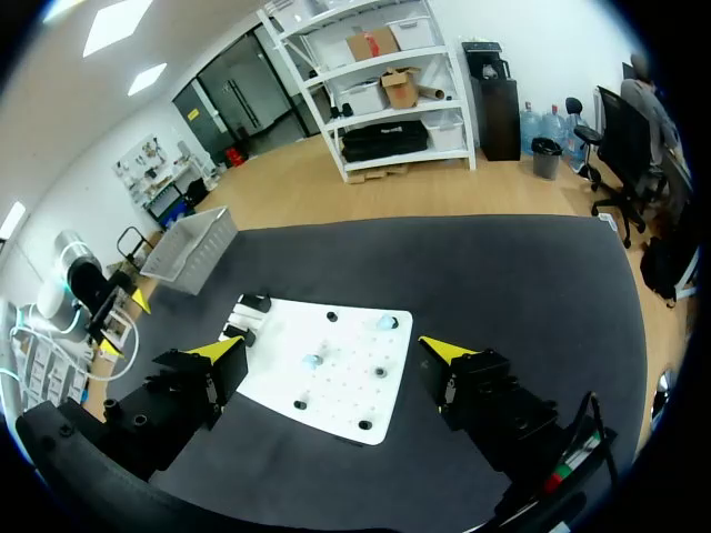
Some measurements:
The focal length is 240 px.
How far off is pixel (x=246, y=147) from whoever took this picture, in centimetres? 391.9
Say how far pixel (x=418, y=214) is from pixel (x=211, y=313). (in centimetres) 136.3
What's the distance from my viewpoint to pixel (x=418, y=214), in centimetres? 146.7
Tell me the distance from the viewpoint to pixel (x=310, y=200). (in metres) 2.088
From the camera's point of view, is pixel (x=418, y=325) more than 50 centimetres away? no
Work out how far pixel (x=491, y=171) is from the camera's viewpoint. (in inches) 57.1
